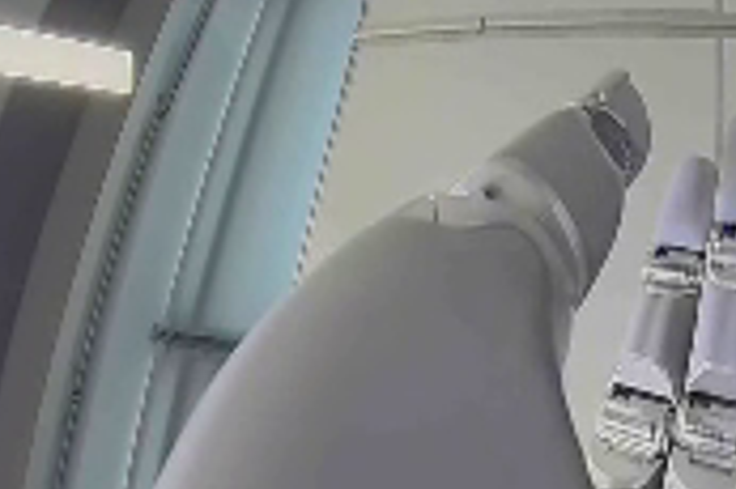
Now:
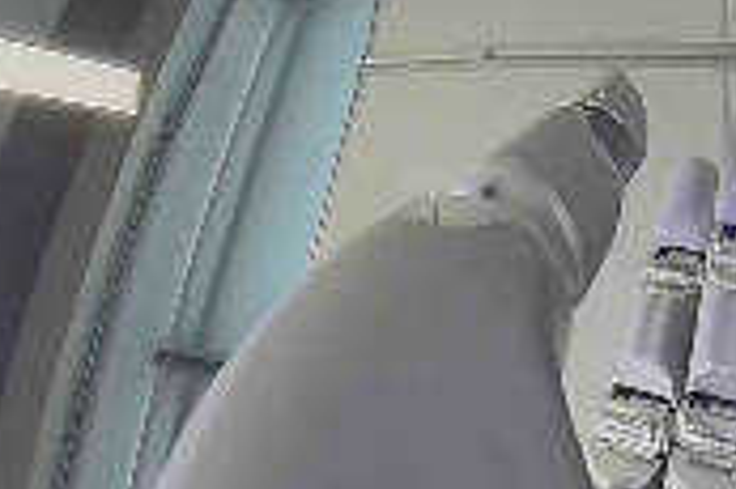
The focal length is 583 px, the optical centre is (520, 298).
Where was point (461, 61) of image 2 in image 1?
[456, 32]
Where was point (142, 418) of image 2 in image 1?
[141, 394]
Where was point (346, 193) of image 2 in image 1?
[341, 166]
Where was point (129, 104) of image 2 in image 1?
[122, 83]
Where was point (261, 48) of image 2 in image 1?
[253, 25]
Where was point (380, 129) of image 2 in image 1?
[375, 101]
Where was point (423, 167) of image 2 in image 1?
[418, 139]
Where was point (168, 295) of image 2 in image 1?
[164, 274]
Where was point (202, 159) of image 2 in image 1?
[196, 136]
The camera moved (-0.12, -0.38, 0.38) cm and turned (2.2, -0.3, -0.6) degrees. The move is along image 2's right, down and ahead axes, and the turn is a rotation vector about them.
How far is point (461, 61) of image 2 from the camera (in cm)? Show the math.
Match in image 1: (456, 32)
Lens distortion: too large to triangulate
Depth by eye ≈ 142.7 cm
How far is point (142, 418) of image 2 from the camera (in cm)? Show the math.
Match in image 1: (141, 394)
Lens distortion: too large to triangulate
Depth by eye ≈ 181.6 cm
